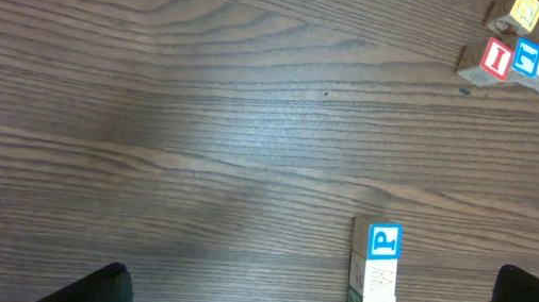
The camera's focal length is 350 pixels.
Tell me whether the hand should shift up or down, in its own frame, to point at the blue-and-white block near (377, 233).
Go down.
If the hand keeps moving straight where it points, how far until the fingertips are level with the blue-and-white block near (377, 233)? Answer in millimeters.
155 millimeters along the approach axis.
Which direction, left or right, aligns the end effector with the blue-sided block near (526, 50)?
I'd say right.
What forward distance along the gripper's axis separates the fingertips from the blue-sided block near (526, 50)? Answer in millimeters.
257 millimeters in the pointing direction.
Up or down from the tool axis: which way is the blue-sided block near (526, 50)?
Go up.
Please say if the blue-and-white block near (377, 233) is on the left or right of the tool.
Looks like right.
